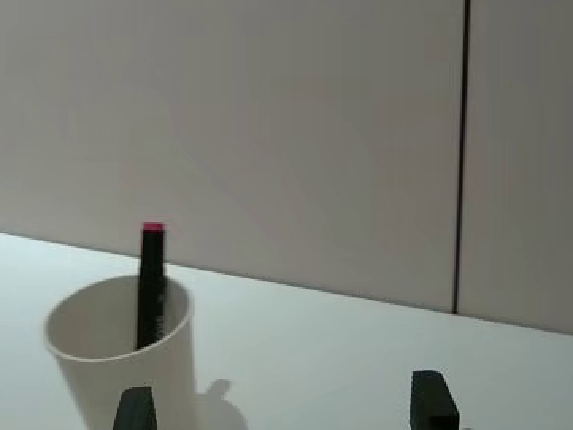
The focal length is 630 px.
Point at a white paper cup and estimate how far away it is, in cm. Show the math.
Position in the image: (92, 326)
Opposite edges: (67, 382), (194, 377)
Span in pixels = √((194 - 67)² + (382 - 377)²) = 127 px
Physical span ≈ 7.3 cm
Distance = focal length × physical span / span in pixels = 630 × 7.3 / 127 = 36.2 cm
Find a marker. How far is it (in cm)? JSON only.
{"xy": [153, 230], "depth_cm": 39.2}
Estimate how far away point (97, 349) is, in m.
0.403
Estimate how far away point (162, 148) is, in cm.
59.3
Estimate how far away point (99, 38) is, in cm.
56.8
